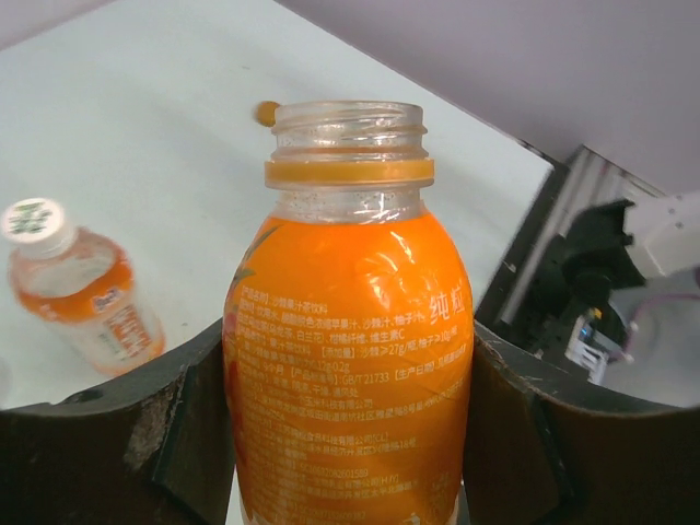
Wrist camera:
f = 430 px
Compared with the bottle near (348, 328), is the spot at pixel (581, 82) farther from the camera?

yes

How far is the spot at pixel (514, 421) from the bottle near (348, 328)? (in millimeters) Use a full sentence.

The real-world distance between the spot at pixel (514, 421) and the bottle near (348, 328) is approximately 54 millimeters.

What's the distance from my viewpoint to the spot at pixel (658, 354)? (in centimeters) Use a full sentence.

The camera is separated from the spot at pixel (658, 354) by 52.5 centimeters.

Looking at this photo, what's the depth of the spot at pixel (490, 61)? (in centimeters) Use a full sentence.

The range from the camera to the spot at pixel (490, 61) is 68.2 centimeters.

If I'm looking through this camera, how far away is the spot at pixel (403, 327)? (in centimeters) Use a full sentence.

The estimated depth of the spot at pixel (403, 327) from the camera is 8.6 centimeters.

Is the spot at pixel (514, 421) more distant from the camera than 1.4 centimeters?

yes

